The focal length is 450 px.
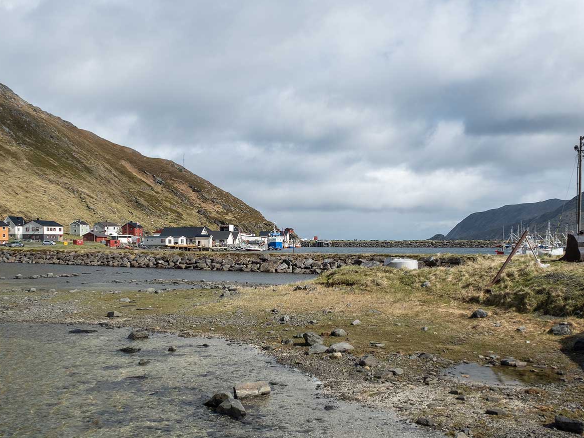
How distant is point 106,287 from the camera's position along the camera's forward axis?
51049mm

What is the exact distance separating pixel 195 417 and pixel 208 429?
3.43 ft

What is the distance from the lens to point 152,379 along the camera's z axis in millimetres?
16867

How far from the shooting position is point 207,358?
19640 millimetres

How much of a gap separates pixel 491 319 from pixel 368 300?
30.8 feet

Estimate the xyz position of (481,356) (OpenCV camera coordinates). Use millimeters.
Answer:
(8162, 5965, 19556)

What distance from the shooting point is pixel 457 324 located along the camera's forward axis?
25.9 m

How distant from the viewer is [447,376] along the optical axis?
16.9 m

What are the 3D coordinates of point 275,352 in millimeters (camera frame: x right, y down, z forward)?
(-748, 6192, 20681)

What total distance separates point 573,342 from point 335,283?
851 inches

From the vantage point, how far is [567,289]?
86.8 feet

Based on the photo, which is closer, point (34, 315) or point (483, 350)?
point (483, 350)

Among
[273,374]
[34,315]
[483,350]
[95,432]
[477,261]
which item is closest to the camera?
[95,432]

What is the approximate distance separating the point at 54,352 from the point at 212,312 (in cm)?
1197

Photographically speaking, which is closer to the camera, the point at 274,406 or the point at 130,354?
the point at 274,406

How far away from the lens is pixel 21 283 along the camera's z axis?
179ft

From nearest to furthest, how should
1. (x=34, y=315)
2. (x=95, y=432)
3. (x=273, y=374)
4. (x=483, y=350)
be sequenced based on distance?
(x=95, y=432)
(x=273, y=374)
(x=483, y=350)
(x=34, y=315)

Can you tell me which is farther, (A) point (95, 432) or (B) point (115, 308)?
(B) point (115, 308)

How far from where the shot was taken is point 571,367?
1773 cm

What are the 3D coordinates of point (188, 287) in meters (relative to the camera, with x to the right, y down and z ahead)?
(-12.10, 7.99, 52.05)

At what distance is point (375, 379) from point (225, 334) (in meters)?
10.3

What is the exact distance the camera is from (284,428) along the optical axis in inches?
496

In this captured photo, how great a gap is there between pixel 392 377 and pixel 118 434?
380 inches
